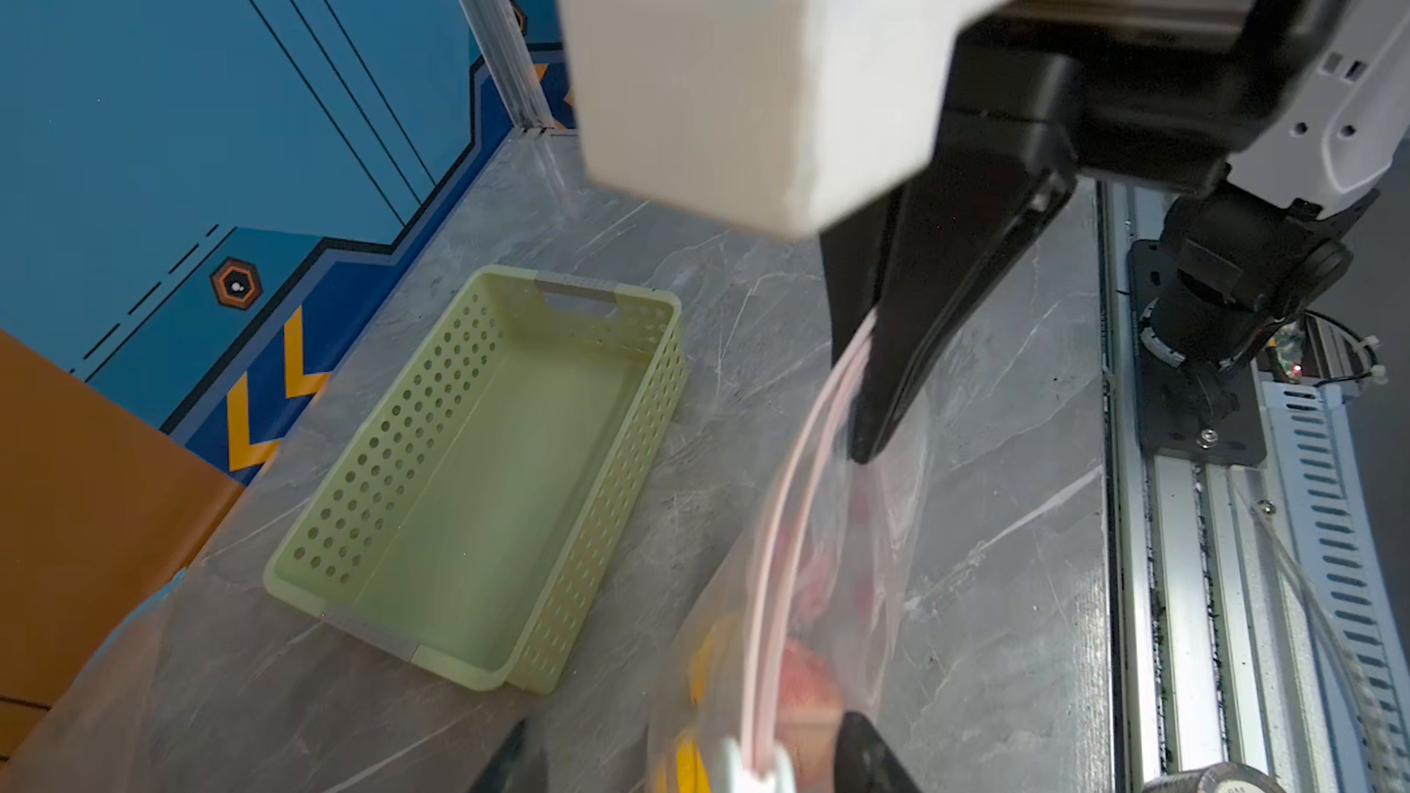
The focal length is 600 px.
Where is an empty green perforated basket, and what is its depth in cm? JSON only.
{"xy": [488, 475], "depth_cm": 52.1}
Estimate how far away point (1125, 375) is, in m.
0.464
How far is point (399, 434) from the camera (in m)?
0.496
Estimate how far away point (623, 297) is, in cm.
50.0
